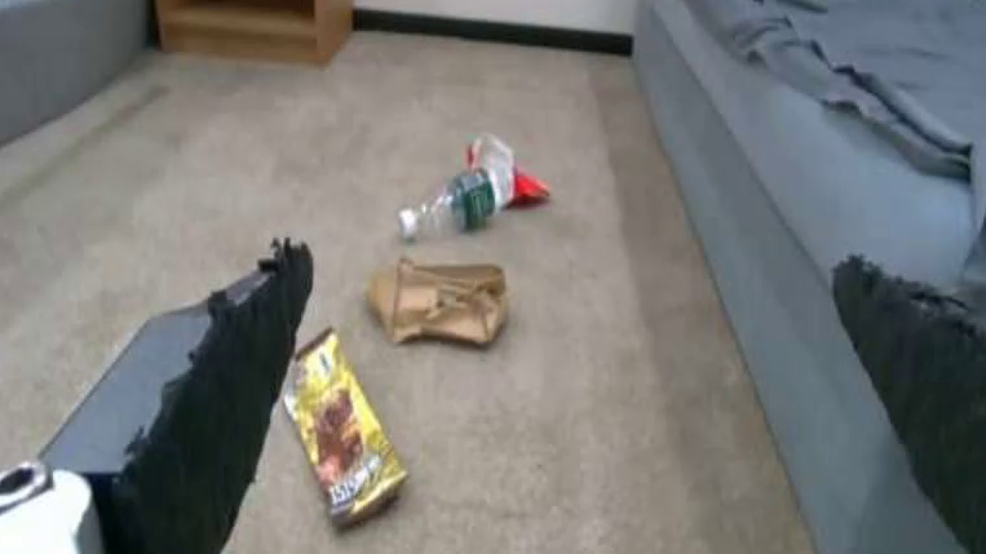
How long is the bottle at (477, 193) please? Use inches. Just the number.
8.0
From where the camera stands, is the gold wrapper or the bottle at (477, 193) closer?
gold wrapper
